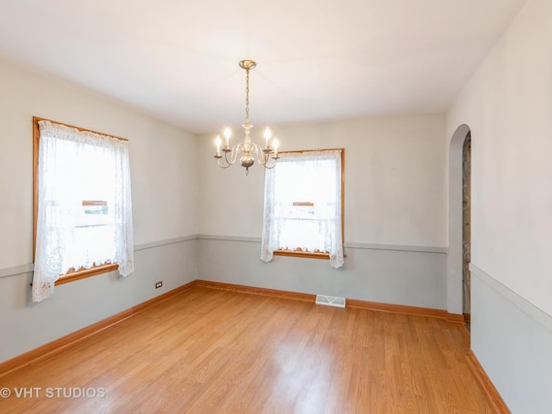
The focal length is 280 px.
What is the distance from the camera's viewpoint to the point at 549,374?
55.0 inches

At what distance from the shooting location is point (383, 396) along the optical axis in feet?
6.78

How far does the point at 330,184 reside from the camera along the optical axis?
12.8ft

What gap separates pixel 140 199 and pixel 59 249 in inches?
46.2

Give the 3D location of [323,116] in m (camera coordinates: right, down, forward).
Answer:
(0.64, -1.22, 3.72)

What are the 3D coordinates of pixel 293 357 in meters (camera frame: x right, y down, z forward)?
(0.17, 1.42, 2.61)

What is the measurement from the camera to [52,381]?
2.24 meters

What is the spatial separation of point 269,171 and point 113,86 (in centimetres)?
220

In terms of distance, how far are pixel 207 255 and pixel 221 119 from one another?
2.28m

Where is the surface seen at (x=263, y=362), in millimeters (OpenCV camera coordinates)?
(-113, 1415, 2524)

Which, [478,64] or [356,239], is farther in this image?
[356,239]

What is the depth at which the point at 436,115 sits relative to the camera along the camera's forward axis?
3.54 m

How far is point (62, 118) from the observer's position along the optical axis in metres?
2.77

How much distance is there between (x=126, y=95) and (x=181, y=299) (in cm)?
287

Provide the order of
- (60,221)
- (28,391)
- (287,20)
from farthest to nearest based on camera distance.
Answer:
(60,221) → (28,391) → (287,20)

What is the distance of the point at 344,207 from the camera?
12.9 feet

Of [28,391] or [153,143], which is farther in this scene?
[153,143]

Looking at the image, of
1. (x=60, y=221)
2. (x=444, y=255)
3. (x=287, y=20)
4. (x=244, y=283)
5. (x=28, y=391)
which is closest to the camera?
(x=287, y=20)

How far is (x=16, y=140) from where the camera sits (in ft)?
7.96

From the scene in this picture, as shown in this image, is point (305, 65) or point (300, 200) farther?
point (300, 200)

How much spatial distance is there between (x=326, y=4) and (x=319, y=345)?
9.44ft

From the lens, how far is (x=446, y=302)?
3.48 meters

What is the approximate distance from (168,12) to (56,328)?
118 inches
